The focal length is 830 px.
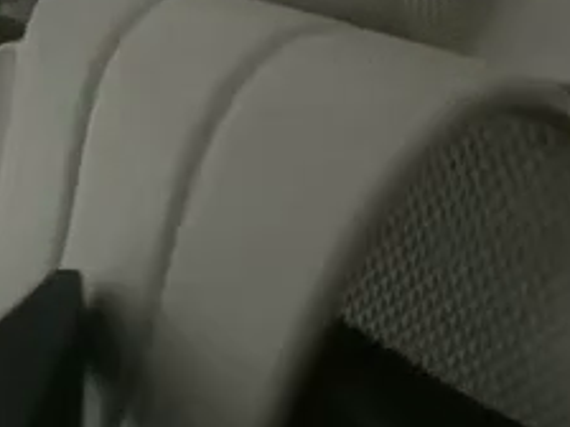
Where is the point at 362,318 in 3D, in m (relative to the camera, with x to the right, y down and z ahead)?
(0.008, 0.011, 0.092)

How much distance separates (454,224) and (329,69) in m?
0.020

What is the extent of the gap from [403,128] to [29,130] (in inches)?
2.28

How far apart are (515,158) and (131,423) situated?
48 millimetres

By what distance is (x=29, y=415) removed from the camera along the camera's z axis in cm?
6.4

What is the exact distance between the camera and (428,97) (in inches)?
3.12

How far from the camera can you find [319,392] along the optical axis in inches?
3.18

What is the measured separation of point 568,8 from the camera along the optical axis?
100 millimetres

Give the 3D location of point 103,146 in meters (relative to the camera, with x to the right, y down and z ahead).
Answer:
(-0.023, -0.008, 0.102)

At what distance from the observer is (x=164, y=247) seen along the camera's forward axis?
91 mm

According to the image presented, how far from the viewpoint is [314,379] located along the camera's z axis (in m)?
0.082

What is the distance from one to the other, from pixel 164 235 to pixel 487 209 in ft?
0.107

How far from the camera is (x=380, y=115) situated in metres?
0.080

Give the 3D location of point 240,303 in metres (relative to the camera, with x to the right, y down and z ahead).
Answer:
(-0.005, 0.009, 0.083)

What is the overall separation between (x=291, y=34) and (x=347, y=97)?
16 mm

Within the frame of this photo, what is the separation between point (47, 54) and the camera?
0.113 m

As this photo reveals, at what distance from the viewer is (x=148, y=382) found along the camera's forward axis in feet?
0.291

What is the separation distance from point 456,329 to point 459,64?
0.027 meters
